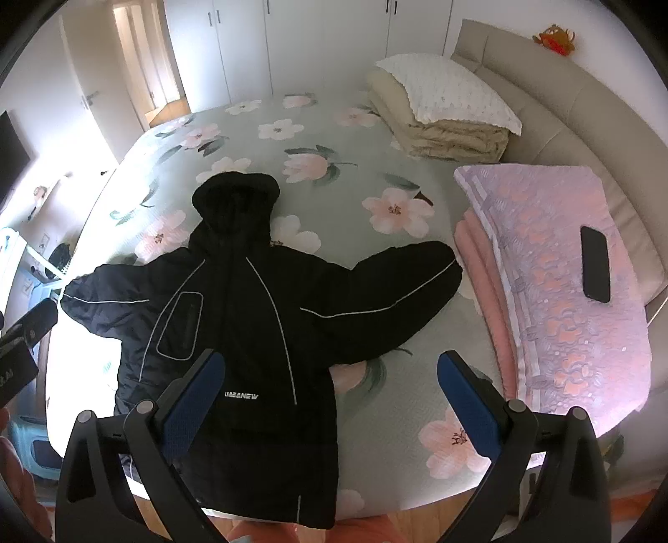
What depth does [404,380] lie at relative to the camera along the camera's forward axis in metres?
0.509

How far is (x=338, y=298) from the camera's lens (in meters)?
0.560

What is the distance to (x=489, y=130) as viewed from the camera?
74.8 centimetres

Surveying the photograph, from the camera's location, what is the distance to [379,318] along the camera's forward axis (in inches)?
20.62

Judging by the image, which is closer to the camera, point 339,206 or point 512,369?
point 512,369

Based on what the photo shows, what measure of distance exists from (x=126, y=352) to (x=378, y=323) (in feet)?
2.052

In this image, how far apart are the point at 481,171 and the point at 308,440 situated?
70.8 cm

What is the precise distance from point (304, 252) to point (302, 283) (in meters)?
0.100

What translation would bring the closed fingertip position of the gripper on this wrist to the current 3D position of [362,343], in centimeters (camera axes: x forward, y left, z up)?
(38.4, -6.0, -9.5)

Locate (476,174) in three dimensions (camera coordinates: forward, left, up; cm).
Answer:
(52.3, -35.2, 25.6)

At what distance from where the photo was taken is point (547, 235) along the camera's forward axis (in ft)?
1.254

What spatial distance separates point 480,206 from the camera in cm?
52.3

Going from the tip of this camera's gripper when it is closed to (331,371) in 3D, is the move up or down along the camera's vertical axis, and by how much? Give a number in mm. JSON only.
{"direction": "down", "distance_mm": 158}

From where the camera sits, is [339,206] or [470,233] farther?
[339,206]

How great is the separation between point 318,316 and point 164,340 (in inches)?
14.96

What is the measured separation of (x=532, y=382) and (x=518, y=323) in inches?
5.00

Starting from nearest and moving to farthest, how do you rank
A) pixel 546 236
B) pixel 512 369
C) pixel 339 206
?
pixel 546 236
pixel 512 369
pixel 339 206

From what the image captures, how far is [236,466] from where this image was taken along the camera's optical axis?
0.386 meters

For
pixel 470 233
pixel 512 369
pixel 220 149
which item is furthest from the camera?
pixel 220 149

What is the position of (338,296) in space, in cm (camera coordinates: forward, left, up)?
(56.4, -1.2, -3.7)

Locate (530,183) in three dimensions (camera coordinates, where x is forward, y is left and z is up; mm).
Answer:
(427, -449, 219)

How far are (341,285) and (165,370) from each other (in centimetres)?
46.1

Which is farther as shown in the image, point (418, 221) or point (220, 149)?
point (220, 149)

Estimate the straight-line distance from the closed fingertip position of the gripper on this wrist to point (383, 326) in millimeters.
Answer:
412

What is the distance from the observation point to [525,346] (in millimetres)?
393

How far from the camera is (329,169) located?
816 millimetres

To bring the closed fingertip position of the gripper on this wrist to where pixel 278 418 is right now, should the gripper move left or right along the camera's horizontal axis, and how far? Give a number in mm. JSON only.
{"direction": "left", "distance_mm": 108}
